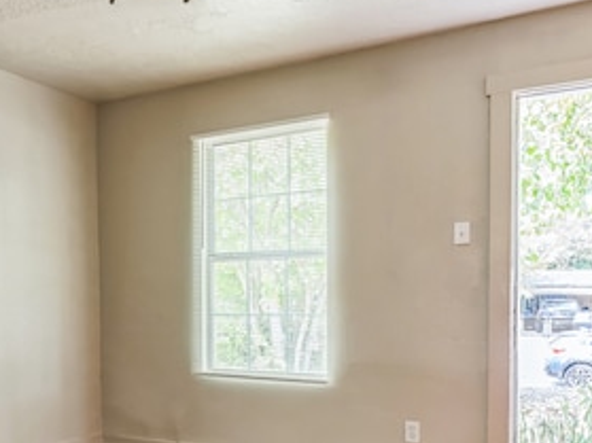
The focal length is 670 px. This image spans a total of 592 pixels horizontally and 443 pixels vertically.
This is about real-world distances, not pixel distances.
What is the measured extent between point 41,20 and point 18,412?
2.35 meters

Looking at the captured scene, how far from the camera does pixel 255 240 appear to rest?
14.2 feet

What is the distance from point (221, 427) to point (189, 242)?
1.24 m

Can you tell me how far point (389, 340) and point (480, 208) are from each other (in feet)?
2.80

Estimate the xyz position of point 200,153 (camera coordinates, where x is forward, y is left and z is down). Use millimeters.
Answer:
(4488, 654, -447)

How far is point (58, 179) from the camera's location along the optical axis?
4424 millimetres

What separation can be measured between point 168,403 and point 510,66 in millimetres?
2872

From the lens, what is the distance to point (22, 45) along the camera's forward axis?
11.9 ft

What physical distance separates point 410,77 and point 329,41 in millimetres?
487

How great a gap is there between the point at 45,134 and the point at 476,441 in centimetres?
322

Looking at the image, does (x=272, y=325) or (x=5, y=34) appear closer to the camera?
(x=5, y=34)

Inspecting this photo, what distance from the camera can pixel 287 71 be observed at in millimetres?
4261

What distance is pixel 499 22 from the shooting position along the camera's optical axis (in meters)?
3.78

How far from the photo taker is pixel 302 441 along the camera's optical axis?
4.02m

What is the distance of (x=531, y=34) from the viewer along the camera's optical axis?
3715 millimetres

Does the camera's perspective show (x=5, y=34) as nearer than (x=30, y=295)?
Yes

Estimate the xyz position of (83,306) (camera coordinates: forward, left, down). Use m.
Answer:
(4.58, 1.52, 0.61)

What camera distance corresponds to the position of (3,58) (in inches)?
150

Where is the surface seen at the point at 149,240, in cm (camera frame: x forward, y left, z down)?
(456, 103, 14)

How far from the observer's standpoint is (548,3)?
3.59 metres
